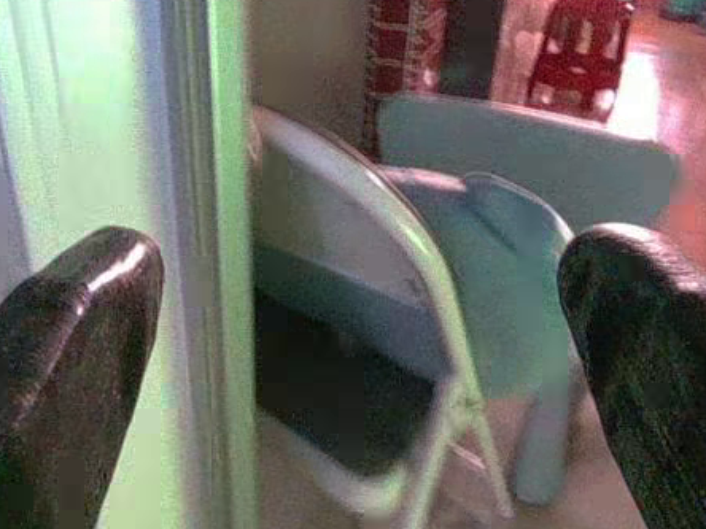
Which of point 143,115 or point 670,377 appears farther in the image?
point 143,115

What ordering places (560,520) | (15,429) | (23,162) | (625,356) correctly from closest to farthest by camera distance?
1. (15,429)
2. (625,356)
3. (23,162)
4. (560,520)

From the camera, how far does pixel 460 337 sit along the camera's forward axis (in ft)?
1.60

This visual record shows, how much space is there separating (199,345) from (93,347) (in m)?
0.38

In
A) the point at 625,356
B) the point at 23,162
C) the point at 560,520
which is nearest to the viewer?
the point at 625,356

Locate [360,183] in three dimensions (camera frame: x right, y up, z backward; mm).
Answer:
(4, 55, -432)

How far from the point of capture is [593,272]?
0.308ft

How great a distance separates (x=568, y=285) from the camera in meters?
0.10

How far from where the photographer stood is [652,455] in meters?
0.08

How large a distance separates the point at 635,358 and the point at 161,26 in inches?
12.38

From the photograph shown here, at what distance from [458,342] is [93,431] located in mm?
432

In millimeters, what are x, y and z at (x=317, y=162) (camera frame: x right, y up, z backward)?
(-26, 72, -446)

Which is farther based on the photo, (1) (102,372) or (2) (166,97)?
(2) (166,97)

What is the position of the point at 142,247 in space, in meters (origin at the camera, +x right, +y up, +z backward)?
(-0.031, 0.003, -0.091)

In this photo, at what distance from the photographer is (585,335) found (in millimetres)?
96

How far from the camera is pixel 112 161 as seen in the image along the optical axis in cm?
34.5

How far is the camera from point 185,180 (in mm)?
377

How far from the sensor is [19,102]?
0.29 m

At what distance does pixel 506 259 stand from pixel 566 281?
36.2 cm

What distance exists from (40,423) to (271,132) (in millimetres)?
424

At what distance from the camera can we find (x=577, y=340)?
0.10 m

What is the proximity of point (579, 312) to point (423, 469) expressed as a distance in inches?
20.74

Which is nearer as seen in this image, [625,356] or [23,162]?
[625,356]
